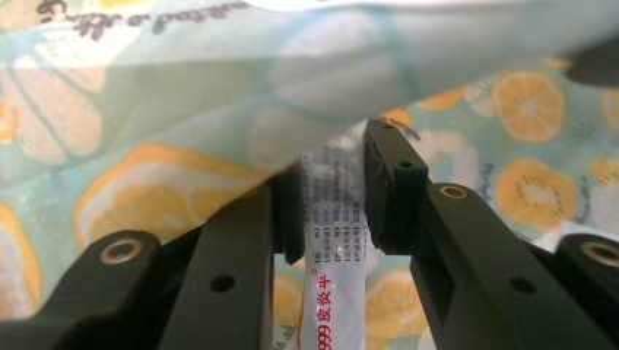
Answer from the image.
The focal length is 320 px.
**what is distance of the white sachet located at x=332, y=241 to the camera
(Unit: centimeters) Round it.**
9 cm

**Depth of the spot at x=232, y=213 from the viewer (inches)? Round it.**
3 in

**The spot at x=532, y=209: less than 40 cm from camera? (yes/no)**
Yes

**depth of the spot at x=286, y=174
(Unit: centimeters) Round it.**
9 cm

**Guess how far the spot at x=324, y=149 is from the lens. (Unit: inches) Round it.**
4 in

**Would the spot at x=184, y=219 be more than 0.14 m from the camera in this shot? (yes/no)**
No

